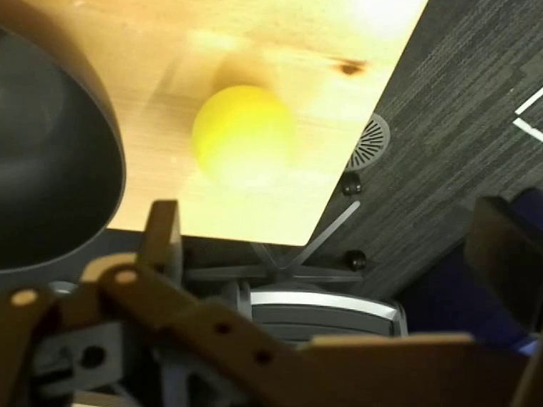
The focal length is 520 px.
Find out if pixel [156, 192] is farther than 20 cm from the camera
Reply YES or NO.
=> YES
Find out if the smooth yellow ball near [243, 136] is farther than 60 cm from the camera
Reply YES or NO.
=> NO
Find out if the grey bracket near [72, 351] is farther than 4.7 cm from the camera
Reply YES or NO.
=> YES
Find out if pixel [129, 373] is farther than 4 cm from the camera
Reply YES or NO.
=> YES
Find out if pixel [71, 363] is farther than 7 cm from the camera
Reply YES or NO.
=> YES
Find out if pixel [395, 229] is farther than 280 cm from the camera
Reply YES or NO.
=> NO
